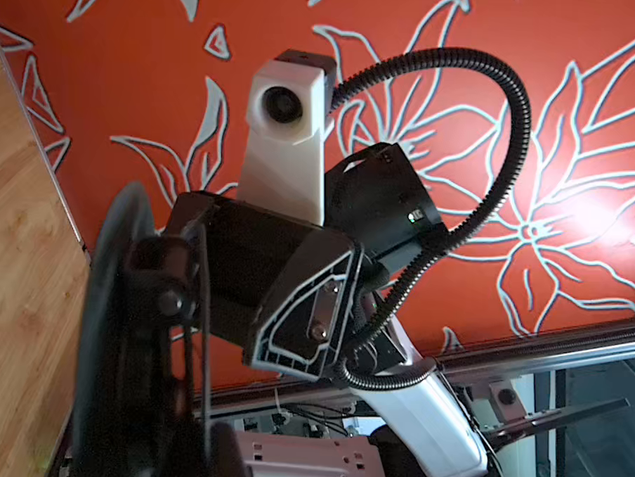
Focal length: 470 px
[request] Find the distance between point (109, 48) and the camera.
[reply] about 575 millimeters
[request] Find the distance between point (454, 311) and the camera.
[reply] about 861 millimeters
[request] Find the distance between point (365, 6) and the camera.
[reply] about 604 millimeters
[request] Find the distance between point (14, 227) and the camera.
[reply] about 461 millimeters
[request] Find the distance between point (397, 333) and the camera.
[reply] about 429 millimeters
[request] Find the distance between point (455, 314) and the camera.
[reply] about 865 millimeters
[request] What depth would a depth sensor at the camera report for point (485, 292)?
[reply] about 849 millimeters
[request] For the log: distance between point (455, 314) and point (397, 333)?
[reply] about 463 millimeters
